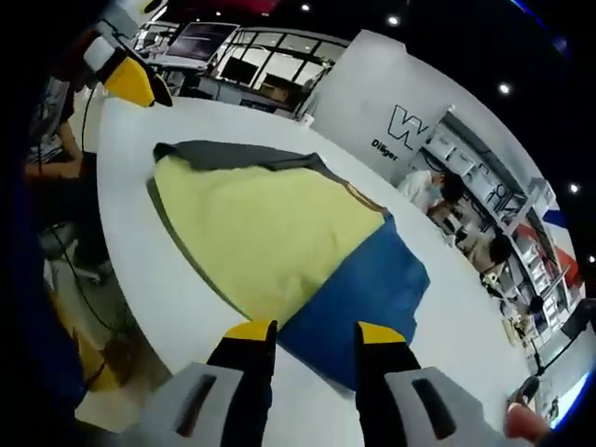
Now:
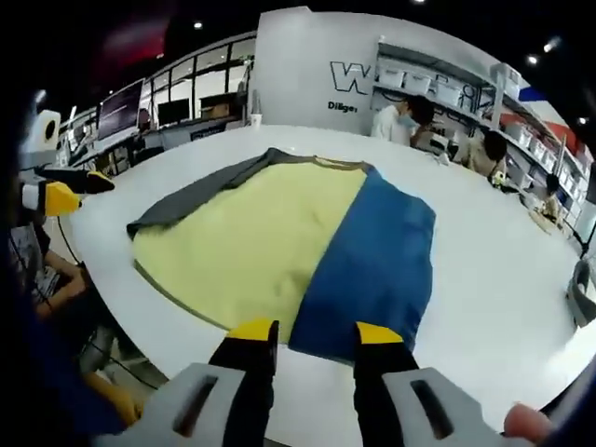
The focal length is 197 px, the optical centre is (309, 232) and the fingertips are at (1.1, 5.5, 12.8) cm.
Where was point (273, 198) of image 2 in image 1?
[302, 199]
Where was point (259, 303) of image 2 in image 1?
[261, 289]
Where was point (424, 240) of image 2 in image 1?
[414, 300]
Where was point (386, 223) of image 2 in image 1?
[388, 270]
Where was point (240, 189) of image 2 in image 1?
[276, 174]
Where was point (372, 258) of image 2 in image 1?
[370, 294]
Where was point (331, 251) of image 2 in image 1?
[337, 273]
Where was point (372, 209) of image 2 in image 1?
[381, 253]
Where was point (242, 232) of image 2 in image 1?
[266, 214]
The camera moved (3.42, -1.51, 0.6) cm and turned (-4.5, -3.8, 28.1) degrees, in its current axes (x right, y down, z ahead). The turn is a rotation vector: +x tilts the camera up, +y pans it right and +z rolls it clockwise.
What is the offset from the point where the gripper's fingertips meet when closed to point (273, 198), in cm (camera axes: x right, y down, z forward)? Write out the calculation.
Match in image 1: (302, 199)
Lens distortion: small
With the camera's turn undone = (302, 199) rotated by (4.5, 3.8, -28.1) degrees = (296, 188)
Parallax in x = 296 − 273 = 23 px
Pixels from centre = 296 − 309 = -13 px
Depth = (focal length × move right − pixels from centre × move ahead) / parallax = (197 × 3.42 − (-13) × 0.6) / 23 = (673.74 − (-7.8)) / 23 = 681.54 / 23 = 29.6 cm
Right of the camera ≈ -5.6 cm
Down from the camera ≈ -5.3 cm
Offset = (right, down, depth) − fingertips = (-5.6, -5.3, 29.6) − (1.1, 5.5, 12.8) = (-6.7, -10.8, 16.8) cm
Would the fingertips close on that exact spot? no
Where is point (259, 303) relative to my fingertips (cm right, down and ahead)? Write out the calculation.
Match in image 1: (261, 289)
Lens distortion: small
With the camera's turn undone = (261, 289) rotated by (4.5, 3.8, -28.1) degrees = (303, 285)
Parallax in x = 303 − 259 = 44 px
Pixels from centre = 303 − 309 = -6 px
Depth = (focal length × move right − pixels from centre × move ahead) / parallax = (197 × 3.42 − (-6) × 0.6) / 44 = (673.74 − (-3.6)) / 44 = 677.34 / 44 = 15.4 cm
Right of the camera ≈ -4.2 cm
Down from the camera ≈ 5.9 cm
Offset = (right, down, depth) − fingertips = (-4.2, 5.9, 15.4) − (1.1, 5.5, 12.8) = (-5.3, 0.4, 2.6) cm
Would the fingertips close on that exact spot? no
